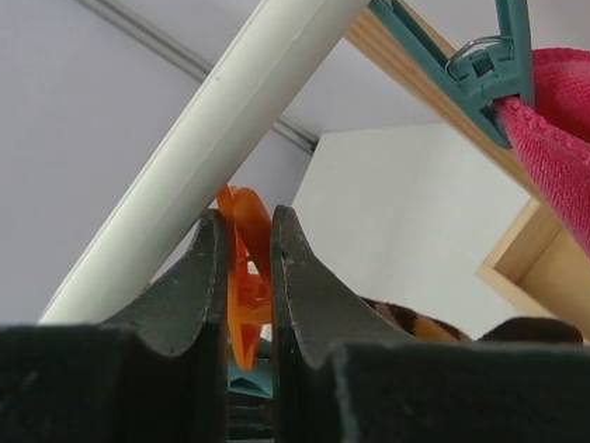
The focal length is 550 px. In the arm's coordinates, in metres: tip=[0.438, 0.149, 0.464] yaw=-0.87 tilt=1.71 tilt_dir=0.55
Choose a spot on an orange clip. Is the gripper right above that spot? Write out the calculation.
Orange clip: at (247, 301)
Going straight down, the gripper lands at: (255, 218)
Offset right in the picture ≈ -0.001 m
Offset up in the picture ≈ -0.026 m
Picture right, in the arm's axes = (cos(yaw), sin(yaw)) = (cos(-0.87), sin(-0.87)) = (0.645, -0.764)
Picture up, in the arm's axes = (-sin(yaw), cos(yaw)) = (0.764, 0.645)
Move = offset right * picture right + offset up * picture up = -0.001 * (0.645, -0.764) + (-0.026) * (0.764, 0.645) = (-0.021, -0.016) m
Target = tip + move = (0.438, 0.149) + (-0.021, -0.016) = (0.417, 0.133) m
Distance to move = sqrt((-0.021)^2 + (-0.016)^2) = 0.026 m
Lined up (within 0.02 m)? 0.026 >= 0.02, so no
